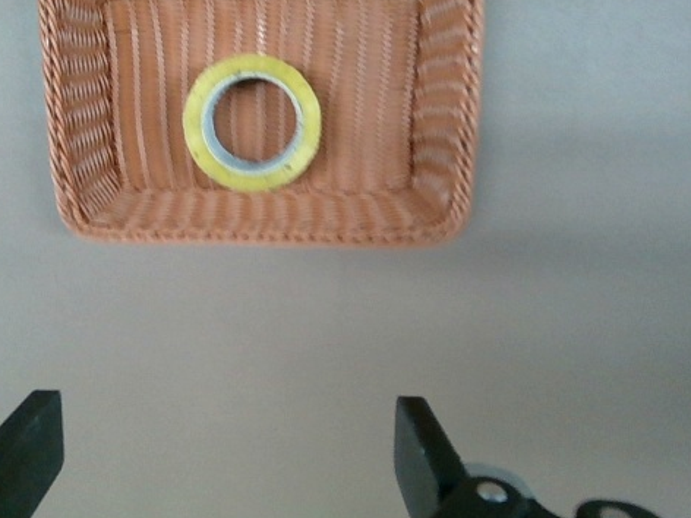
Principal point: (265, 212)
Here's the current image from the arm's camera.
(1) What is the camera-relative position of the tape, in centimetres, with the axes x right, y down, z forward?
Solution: -2.4, -3.3, 47.3
